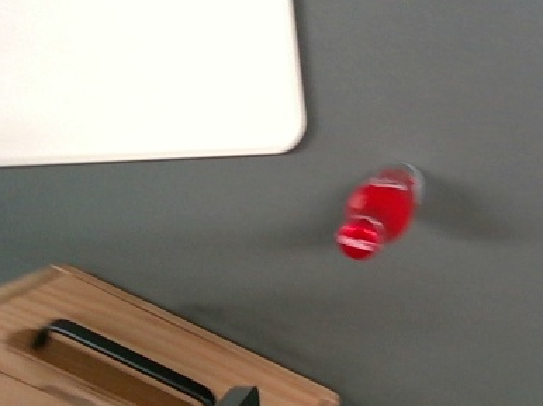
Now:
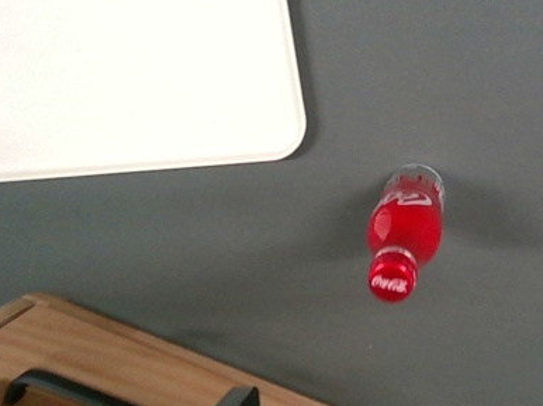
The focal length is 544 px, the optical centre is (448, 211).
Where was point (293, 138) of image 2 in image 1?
[292, 135]
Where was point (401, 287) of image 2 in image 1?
[368, 247]
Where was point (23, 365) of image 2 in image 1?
[49, 319]
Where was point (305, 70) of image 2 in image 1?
[306, 77]
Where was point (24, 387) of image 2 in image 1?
[49, 333]
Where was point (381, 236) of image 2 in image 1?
[356, 209]
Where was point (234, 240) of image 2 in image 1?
[237, 224]
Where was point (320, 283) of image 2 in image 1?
[310, 265]
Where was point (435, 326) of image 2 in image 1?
[412, 310]
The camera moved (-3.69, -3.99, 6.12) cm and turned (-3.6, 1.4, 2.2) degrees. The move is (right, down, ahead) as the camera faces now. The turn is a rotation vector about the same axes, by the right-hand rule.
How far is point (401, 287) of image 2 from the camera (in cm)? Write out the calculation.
In image 1: (368, 247)
Lens distortion: small
With the camera's turn undone = (368, 247) rotated by (3.6, -1.4, -2.2) degrees = (355, 216)
Disparity in y = 216 - 287 = -71 px
Pixels from centre = 216 - 211 = 5 px
Depth = (focal length * move down - pixels from centre * move ahead) / disparity = (544 * (-3.99) - 5 * 6.12) / (-71) = (-2170.56 - 30.6) / (-71) = -2201.16 / (-71) = 31.0 cm
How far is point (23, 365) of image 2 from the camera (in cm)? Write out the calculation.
In image 1: (49, 319)
Lens distortion: too large to triangulate
Depth by eye ≈ 42.9 cm
